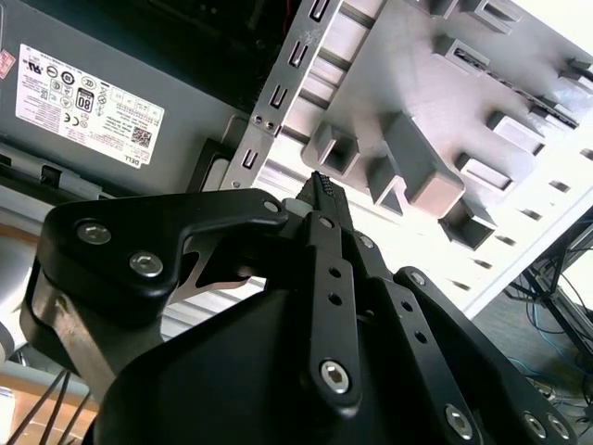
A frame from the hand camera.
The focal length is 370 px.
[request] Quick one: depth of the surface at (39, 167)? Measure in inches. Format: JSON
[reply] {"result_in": 8.4}
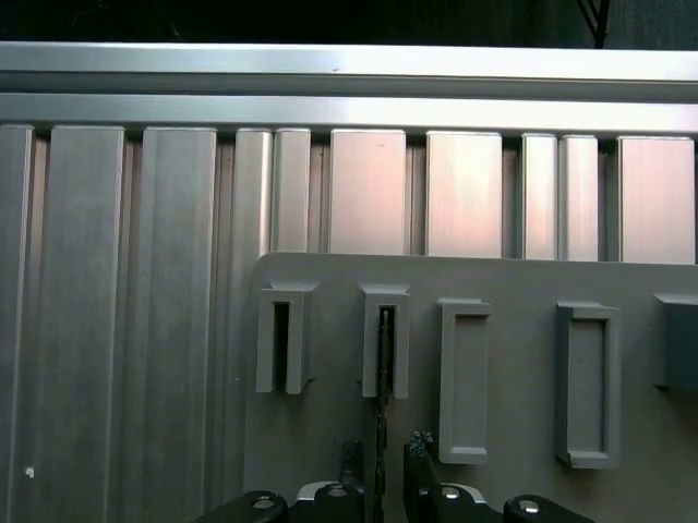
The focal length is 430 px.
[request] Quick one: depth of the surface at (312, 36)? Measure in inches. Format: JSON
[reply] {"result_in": 40.0}
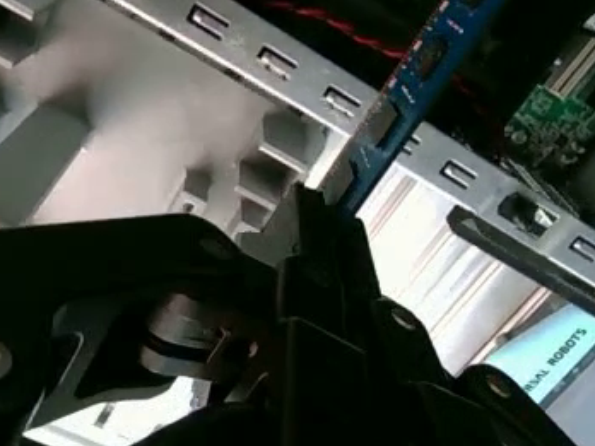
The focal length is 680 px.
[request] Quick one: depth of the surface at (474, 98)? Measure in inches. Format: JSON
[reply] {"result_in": 8.8}
